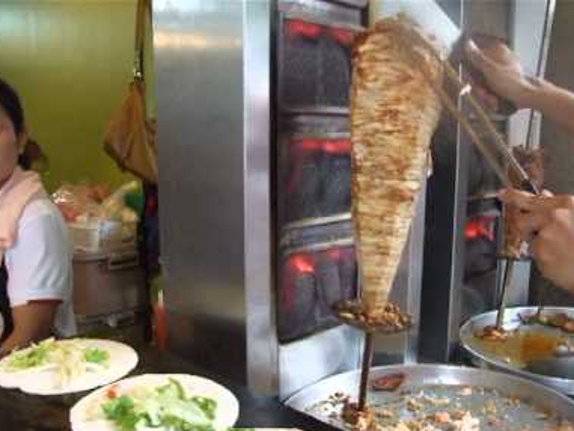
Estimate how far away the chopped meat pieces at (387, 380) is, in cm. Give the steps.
Edge pixels: (370, 385), (404, 380)
True size ≈ 10.0 cm
Size in the image = √((404 − 370)² + (385 − 380)²) = 34 px
Focal length ≈ 610 px
Distance from the camera = focal length × true size ÷ size in the image = 610 × 10.0 ÷ 34 = 179.4 cm
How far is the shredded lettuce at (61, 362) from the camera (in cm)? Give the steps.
Edge pixels: (0, 361), (105, 364)
True size ≈ 25.6 cm
Size in the image = √((105 − 0)² + (364 − 361)²) = 105 px
Distance from the camera = focal length × true size ÷ size in the image = 610 × 25.6 ÷ 105 = 148.7 cm
